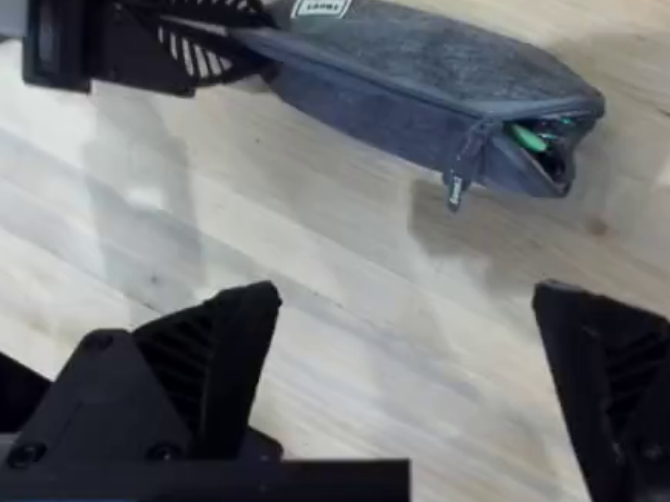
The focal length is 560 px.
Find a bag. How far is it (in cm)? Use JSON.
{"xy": [441, 90], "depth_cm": 31.2}
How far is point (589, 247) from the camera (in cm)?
39.2
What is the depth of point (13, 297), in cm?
54.6
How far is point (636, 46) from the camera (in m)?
0.355
